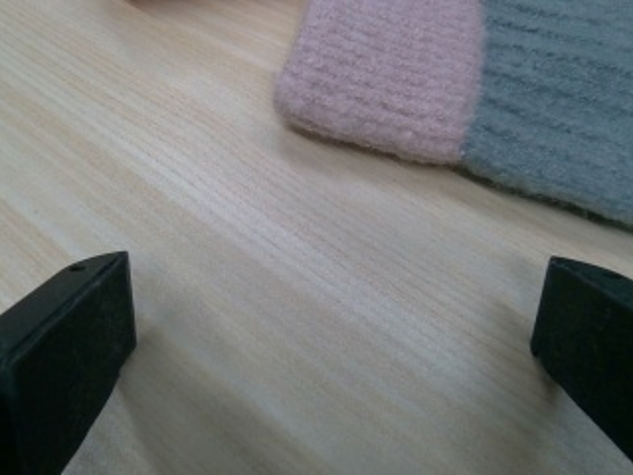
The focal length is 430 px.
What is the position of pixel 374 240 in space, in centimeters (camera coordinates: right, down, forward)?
(1.5, 0.1, 11.4)

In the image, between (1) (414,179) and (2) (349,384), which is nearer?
(2) (349,384)

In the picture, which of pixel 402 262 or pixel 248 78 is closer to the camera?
pixel 402 262

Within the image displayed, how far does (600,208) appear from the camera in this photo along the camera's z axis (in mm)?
117

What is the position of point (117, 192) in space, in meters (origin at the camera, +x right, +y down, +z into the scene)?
(-0.056, -0.012, 0.117)

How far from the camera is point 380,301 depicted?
4.20 inches

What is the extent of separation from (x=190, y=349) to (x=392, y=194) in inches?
2.63

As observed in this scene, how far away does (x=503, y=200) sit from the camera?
0.122 m

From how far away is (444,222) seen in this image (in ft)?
0.386

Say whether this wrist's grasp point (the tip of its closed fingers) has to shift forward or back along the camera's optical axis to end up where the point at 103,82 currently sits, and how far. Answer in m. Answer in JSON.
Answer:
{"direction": "forward", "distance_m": 0.023}

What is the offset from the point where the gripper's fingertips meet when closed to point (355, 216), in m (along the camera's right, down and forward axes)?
(0.008, -0.012, 0.005)

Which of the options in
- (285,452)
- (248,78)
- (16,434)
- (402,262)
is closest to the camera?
(16,434)

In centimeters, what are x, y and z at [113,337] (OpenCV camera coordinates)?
(-3.6, 1.8, 7.4)

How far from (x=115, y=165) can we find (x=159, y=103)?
1.00 inches

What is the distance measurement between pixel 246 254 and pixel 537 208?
80mm

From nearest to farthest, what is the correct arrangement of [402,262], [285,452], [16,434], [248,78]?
1. [16,434]
2. [285,452]
3. [402,262]
4. [248,78]

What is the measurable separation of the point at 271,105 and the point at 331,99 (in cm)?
2.3

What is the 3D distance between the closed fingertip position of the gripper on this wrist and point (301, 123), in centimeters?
4.1

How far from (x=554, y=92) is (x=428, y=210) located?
5.0 centimetres

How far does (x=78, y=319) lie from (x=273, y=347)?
47 mm

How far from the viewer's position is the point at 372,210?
0.389 feet

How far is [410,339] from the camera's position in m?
0.103

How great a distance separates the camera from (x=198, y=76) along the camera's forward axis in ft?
0.455

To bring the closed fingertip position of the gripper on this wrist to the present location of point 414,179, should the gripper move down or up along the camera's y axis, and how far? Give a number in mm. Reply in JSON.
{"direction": "up", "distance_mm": 23}

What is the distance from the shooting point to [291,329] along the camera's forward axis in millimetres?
102

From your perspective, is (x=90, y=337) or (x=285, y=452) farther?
(x=285, y=452)

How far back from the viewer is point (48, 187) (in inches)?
4.59
